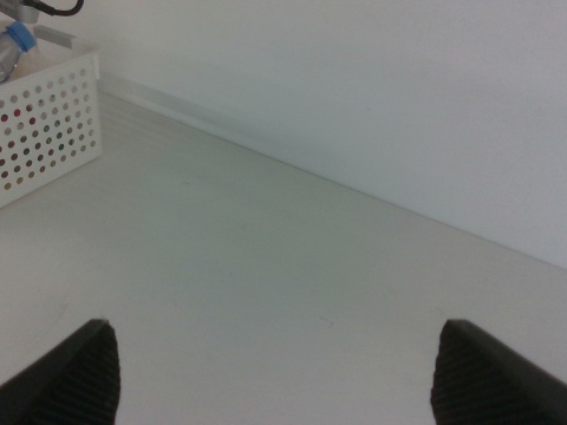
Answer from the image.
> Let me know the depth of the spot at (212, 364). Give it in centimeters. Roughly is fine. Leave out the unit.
45
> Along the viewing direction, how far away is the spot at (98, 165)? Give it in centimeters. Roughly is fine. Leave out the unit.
69
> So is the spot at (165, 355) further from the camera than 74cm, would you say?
no
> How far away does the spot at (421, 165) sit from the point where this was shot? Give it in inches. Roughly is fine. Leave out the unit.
24
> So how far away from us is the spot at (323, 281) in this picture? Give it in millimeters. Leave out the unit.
542
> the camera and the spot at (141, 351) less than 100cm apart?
yes
